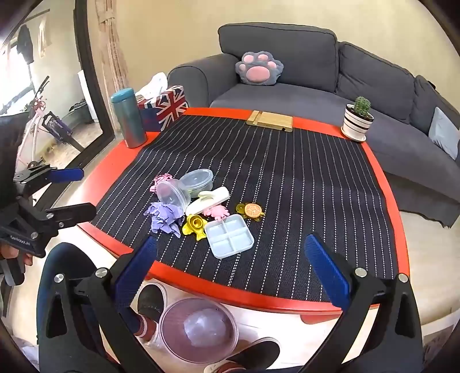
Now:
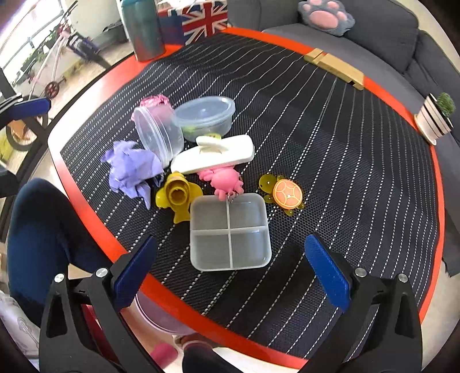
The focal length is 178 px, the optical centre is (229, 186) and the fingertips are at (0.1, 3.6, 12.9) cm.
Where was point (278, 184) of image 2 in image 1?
[246, 206]
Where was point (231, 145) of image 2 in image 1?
[216, 193]
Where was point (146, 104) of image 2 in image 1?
[159, 180]
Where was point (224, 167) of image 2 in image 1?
[216, 205]
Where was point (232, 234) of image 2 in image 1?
[231, 236]
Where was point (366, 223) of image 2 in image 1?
[309, 211]
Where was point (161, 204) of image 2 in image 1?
[187, 232]
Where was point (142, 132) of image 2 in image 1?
[162, 197]
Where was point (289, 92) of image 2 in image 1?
[241, 154]
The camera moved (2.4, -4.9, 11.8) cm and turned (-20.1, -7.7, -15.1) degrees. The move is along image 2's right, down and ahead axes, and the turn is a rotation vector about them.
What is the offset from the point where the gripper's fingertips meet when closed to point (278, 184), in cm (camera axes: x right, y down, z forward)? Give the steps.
Same point in image 1: (246, 206)
Lens distortion: small
Corrected for the turn = (246, 206) rotated by (20.1, 7.7, 15.1) degrees = (273, 150)
Parallax in y = 150 - 184 = -34 px
Pixels from centre = 150 - 186 = -36 px
Depth = (focal length * move down - pixels from centre * move ahead) / parallax = (178 * (-4.9) - (-36) * 11.8) / (-34) = (-872.2 - (-424.8)) / (-34) = -447.4 / (-34) = 13.2 cm
Right of the camera = (x - centre x) * depth / focal length = (278 - 229) * 13.2 / 178 = 3.6 cm
Down from the camera = (y - centre y) * depth / focal length = (184 - 186) * 13.2 / 178 = -0.1 cm
From the fingertips = (right, down, depth) - fingertips = (3.6, -0.1, 13.2) - (0.1, 3.6, 12.9) = (3.5, -3.7, 0.3) cm
If I closed now, would that point be between the fingertips? no
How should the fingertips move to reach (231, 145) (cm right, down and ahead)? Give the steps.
Same point in image 1: (216, 193)
Lens distortion: small
Corrected for the turn = (216, 193) rotated by (20.1, 7.7, 15.1) degrees = (247, 129)
Parallax in x = 247 - 231 = 16 px
Pixels from centre = 247 - 229 = 18 px
Depth = (focal length * move right - pixels from centre * move ahead) / parallax = (178 * 2.4 - 18 * 11.8) / 16 = (427.2 - 212.4) / 16 = 214.8 / 16 = 13.4 cm
Right of the camera = (x - centre x) * depth / focal length = (231 - 229) * 13.4 / 178 = 0.2 cm
Down from the camera = (y - centre y) * depth / focal length = (145 - 186) * 13.4 / 178 = -3.1 cm
From the fingertips = (right, down, depth) - fingertips = (0.2, -3.1, 13.4) - (0.1, 3.6, 12.9) = (0.1, -6.7, 0.5) cm
If I closed now, would that point be between the fingertips? no
